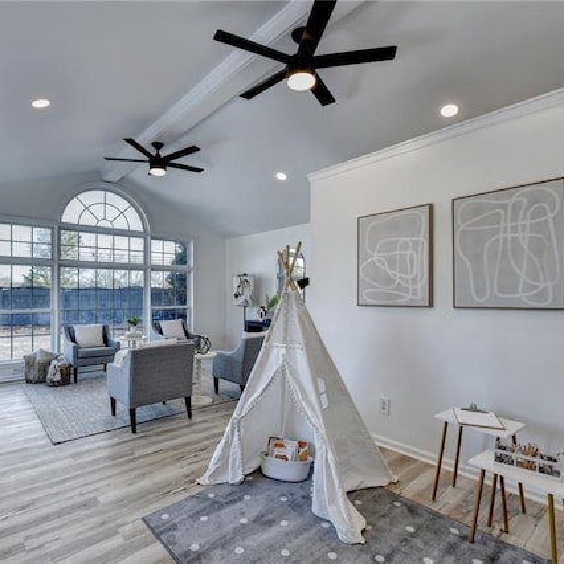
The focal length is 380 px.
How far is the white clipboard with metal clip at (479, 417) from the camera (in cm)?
249.4
